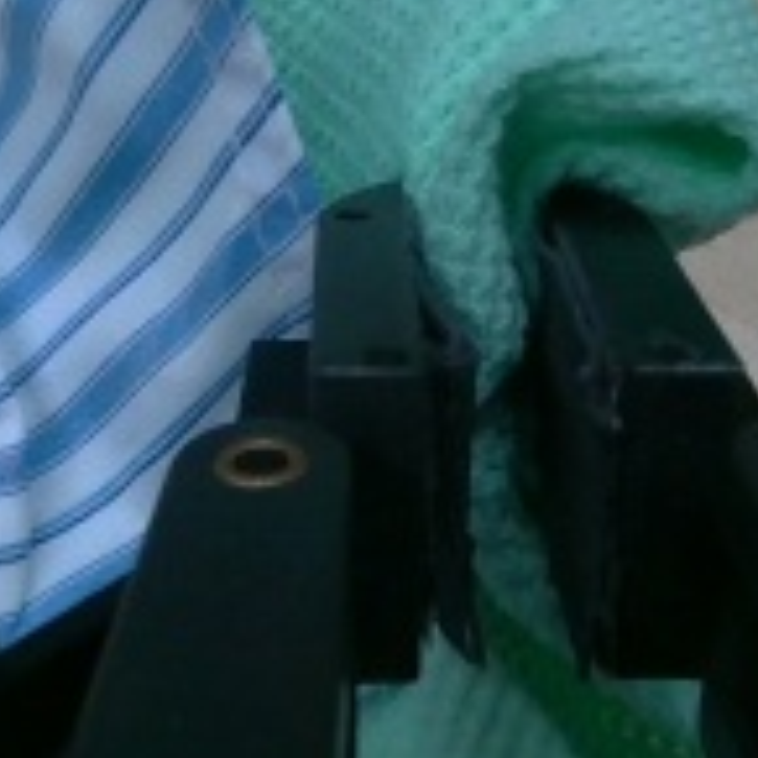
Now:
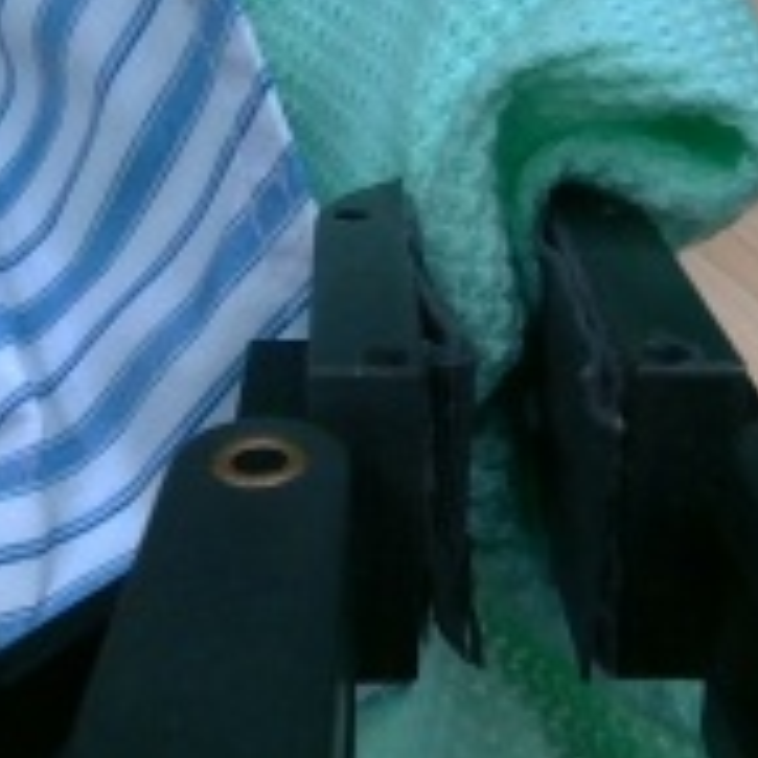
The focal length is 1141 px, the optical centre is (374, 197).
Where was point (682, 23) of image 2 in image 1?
moved
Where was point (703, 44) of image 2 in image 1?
moved
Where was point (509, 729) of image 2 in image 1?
moved
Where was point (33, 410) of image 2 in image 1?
moved
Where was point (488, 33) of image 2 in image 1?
moved
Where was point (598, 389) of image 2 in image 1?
on the gripper
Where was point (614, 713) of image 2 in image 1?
moved
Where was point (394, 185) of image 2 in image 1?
moved
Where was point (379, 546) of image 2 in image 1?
on the gripper
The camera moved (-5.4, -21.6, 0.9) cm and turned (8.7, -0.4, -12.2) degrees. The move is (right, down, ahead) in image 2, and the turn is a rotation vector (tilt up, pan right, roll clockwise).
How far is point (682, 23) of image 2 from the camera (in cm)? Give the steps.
Same point in image 1: it moved, so can't triangulate
Estimated depth ~ 9.0 cm
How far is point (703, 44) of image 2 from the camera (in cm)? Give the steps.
Same point in image 1: it moved, so can't triangulate
Estimated depth ~ 9.0 cm
